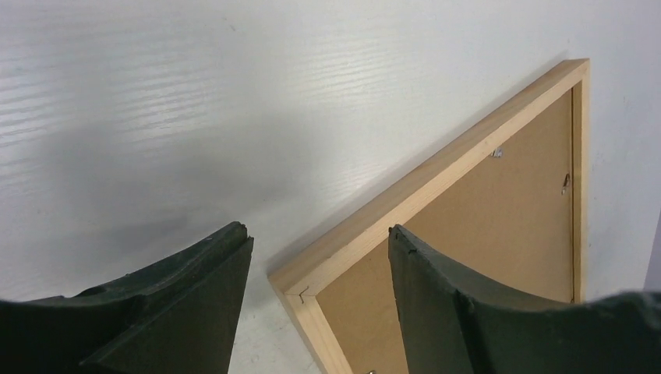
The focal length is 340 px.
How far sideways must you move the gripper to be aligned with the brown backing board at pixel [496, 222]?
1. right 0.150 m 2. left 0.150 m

1.

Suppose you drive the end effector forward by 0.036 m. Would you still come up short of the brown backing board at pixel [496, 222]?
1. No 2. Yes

2.

